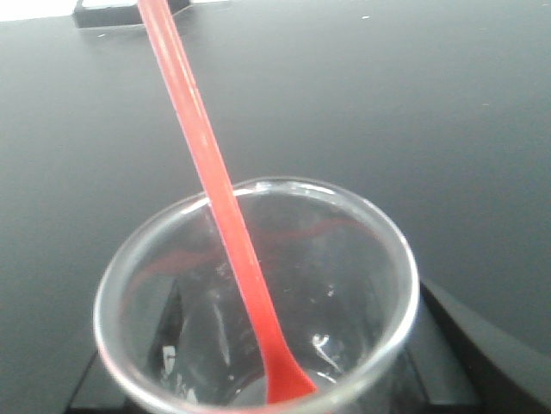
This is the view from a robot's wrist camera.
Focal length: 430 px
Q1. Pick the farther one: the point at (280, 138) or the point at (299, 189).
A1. point at (280, 138)

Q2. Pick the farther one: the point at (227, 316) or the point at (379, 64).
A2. point at (379, 64)

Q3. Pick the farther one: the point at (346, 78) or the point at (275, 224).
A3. point at (346, 78)

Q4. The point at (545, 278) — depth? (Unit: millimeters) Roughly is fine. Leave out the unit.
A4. 172

